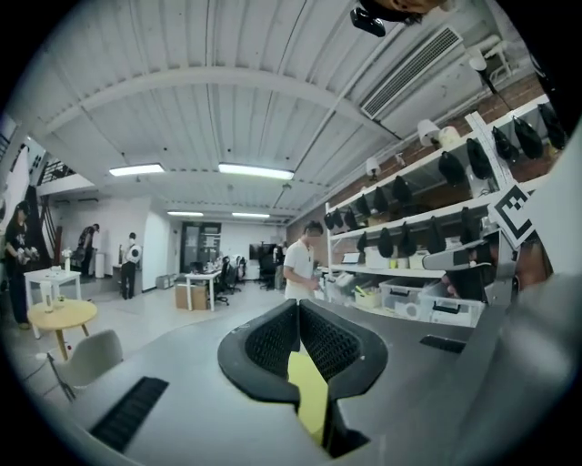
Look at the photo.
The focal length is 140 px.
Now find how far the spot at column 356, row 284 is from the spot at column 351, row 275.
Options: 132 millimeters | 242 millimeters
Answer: 132 millimeters
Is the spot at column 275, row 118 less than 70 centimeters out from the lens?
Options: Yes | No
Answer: No
